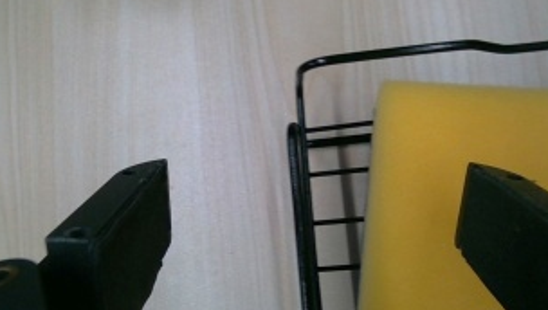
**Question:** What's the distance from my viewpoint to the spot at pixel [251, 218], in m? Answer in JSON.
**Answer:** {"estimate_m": 0.189}

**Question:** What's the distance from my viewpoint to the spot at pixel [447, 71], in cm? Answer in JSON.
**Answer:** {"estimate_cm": 18.3}

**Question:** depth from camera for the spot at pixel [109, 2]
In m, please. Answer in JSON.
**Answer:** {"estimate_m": 0.216}

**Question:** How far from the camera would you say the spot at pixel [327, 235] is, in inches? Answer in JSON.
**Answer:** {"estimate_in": 7.2}

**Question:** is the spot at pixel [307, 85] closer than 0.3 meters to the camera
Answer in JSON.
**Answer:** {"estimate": true}

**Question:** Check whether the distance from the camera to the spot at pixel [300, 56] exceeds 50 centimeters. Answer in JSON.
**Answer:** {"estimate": false}

